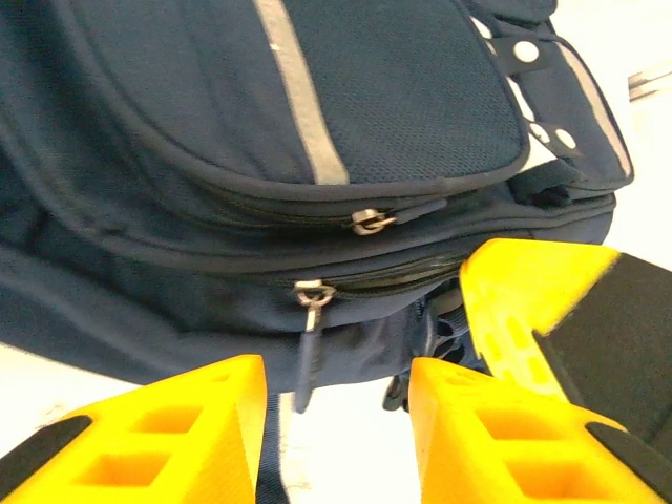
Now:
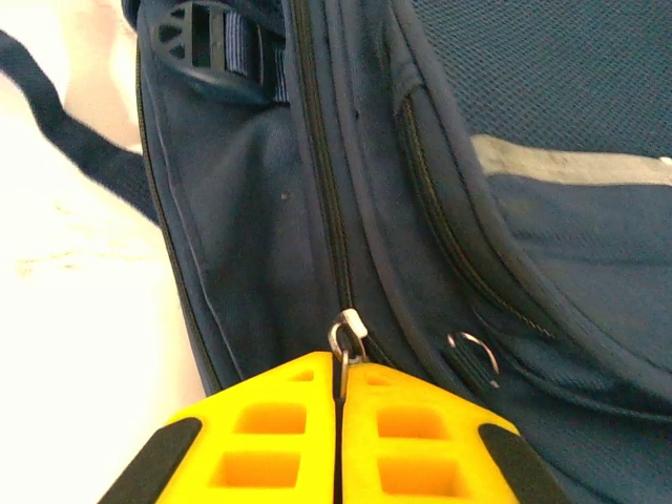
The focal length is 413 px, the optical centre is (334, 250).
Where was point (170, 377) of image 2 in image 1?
out of view
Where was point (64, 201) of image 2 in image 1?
out of view
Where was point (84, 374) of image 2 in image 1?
out of view
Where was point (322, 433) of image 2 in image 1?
on the gripper
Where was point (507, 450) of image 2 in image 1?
on the gripper
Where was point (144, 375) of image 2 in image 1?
out of view
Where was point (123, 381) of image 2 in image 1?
out of view
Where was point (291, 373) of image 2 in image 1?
on the gripper
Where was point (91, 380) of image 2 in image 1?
out of view
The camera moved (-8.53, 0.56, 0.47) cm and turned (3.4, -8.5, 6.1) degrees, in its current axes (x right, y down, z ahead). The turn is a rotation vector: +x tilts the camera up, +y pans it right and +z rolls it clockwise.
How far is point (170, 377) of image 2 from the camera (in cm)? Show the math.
Same point in image 1: out of view, so can't triangulate
Depth by eye ≈ 16.1 cm
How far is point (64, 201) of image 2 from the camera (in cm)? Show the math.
Same point in image 1: out of view, so can't triangulate
Depth by eye ≈ 15.8 cm
